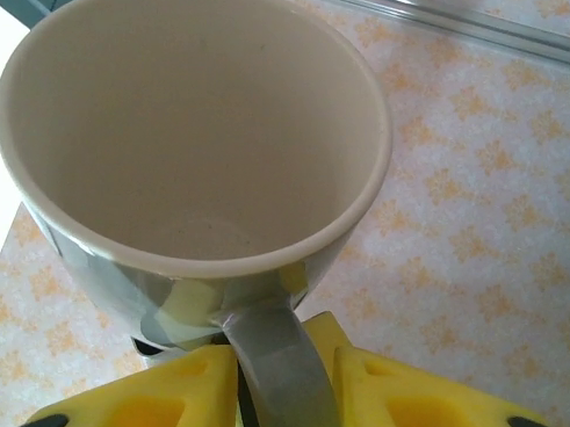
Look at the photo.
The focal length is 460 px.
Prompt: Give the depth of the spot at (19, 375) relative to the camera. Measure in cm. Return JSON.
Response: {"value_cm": 73.4}

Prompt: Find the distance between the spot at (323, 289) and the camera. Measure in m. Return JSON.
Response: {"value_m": 0.706}

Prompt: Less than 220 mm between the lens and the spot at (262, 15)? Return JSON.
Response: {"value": true}

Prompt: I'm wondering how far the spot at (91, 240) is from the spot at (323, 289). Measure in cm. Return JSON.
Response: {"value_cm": 64.8}

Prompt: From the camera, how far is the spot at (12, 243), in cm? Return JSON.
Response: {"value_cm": 75.7}

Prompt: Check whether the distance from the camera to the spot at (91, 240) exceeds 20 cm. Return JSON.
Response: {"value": false}

